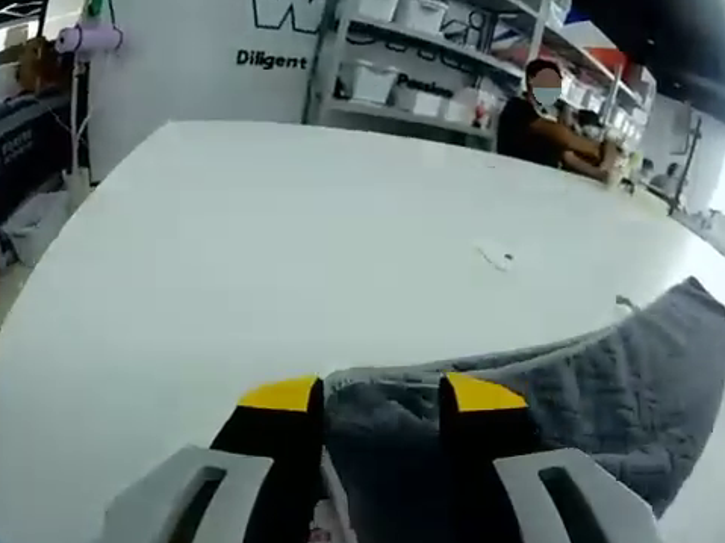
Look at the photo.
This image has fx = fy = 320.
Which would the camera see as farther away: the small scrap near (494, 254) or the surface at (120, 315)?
small scrap near (494, 254)
